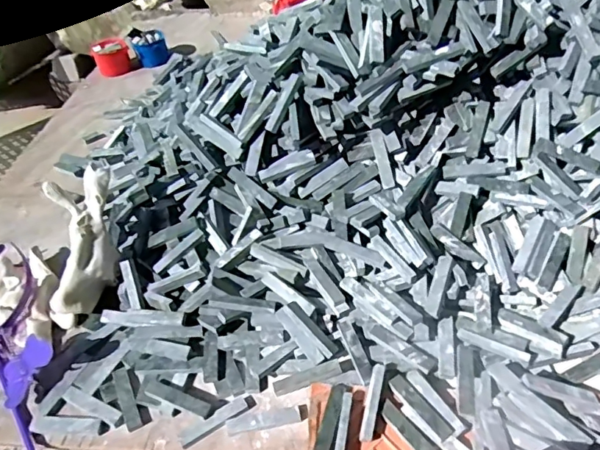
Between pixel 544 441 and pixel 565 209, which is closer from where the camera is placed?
pixel 544 441

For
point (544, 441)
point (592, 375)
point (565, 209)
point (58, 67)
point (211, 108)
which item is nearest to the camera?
point (544, 441)

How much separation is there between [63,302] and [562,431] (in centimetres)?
44.4

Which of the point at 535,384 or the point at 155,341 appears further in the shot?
the point at 155,341

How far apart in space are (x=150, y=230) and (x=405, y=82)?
31.9 cm

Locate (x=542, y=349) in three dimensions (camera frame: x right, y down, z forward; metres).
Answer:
(0.212, 0.109, 0.445)

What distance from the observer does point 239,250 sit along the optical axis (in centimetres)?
51.8

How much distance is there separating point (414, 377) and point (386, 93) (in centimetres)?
27.1

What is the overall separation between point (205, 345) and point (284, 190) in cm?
17.7

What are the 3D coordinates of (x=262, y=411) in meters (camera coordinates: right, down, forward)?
(-0.033, 0.164, 0.447)

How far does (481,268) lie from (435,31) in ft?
0.80

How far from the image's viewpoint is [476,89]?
1.785 ft

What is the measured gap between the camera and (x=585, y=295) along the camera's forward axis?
0.48 meters

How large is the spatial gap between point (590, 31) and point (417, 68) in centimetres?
17.9

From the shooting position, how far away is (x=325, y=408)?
0.44 m

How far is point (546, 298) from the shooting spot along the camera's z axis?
0.49 meters

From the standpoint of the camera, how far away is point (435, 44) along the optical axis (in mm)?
512

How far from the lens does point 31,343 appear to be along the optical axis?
466mm

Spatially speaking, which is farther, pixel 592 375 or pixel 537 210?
pixel 537 210

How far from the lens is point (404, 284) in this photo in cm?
48.6

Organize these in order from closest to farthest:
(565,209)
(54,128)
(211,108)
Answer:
1. (565,209)
2. (211,108)
3. (54,128)

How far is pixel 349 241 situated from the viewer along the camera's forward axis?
52.5 cm

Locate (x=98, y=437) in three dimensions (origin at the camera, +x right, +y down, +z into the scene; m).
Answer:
(-0.173, 0.182, 0.435)
